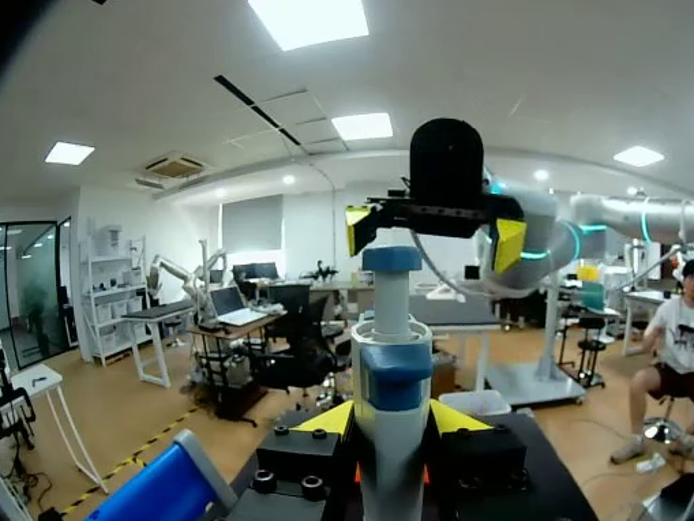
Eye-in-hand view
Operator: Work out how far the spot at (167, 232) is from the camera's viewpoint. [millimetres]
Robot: 4813
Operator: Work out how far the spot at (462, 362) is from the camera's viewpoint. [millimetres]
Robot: 2543
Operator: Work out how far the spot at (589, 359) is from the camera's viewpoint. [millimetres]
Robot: 1981
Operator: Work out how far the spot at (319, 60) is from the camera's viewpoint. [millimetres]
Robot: 1763
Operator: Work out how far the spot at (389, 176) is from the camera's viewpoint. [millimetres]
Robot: 4831
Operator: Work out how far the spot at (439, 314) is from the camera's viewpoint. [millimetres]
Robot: 1934
